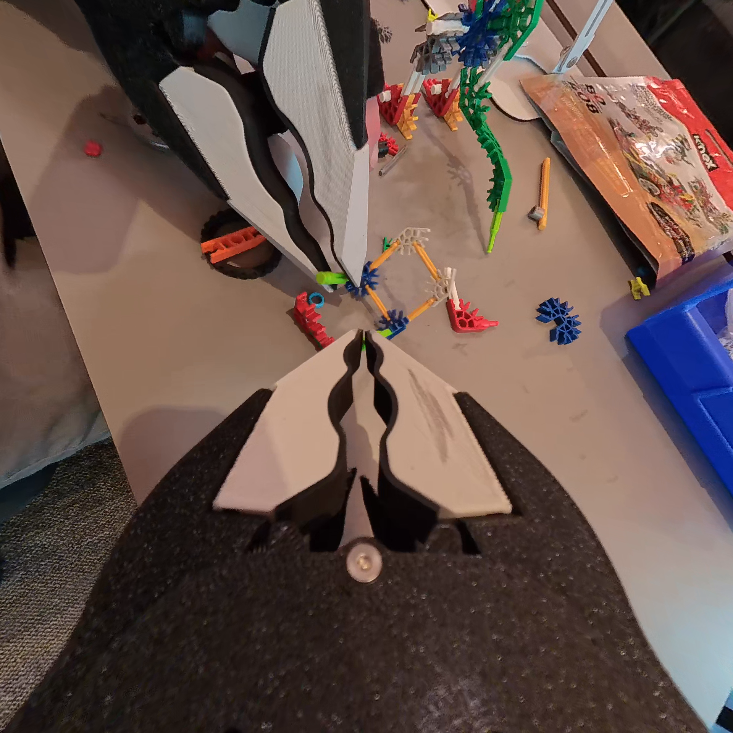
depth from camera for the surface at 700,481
9.5 inches

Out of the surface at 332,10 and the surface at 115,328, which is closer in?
the surface at 332,10

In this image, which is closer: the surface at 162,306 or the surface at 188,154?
the surface at 188,154

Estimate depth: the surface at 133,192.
6.9 inches

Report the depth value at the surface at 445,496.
2.6 inches

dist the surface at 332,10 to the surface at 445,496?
5.5 inches

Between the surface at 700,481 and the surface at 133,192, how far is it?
17.4 inches

